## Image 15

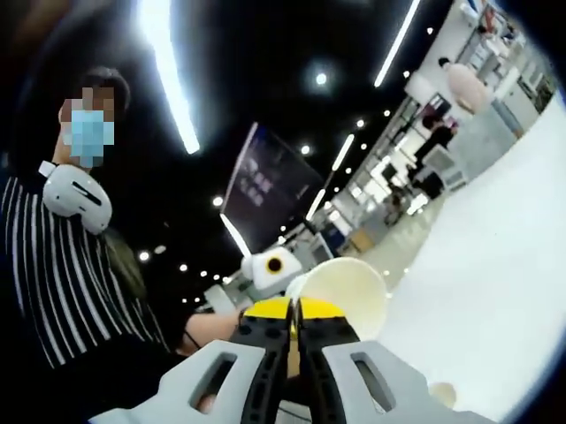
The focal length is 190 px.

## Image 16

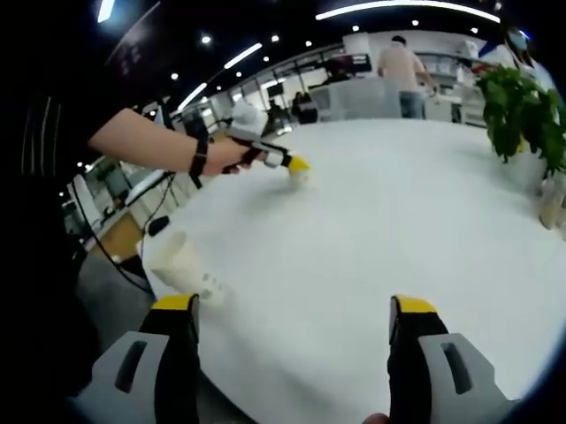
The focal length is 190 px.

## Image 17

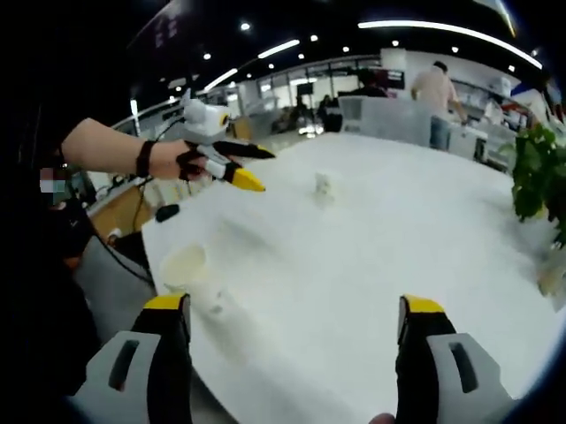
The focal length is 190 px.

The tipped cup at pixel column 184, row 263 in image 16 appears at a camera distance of 0.19 metres.
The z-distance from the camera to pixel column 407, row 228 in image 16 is 0.25 metres.
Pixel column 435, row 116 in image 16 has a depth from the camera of 1.73 metres.
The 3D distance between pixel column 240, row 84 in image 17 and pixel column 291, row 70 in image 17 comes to 1.66 metres.
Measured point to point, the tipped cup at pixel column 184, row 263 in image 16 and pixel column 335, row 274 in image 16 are 0.19 metres apart.
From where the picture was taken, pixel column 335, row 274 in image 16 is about 0.23 metres away.
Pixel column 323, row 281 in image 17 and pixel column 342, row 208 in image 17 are 0.20 metres apart.
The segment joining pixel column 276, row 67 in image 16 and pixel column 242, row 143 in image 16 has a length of 6.11 metres.
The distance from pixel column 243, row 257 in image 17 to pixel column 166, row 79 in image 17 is 5.72 metres.
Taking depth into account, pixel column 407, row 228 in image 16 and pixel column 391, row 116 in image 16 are 0.91 metres apart.
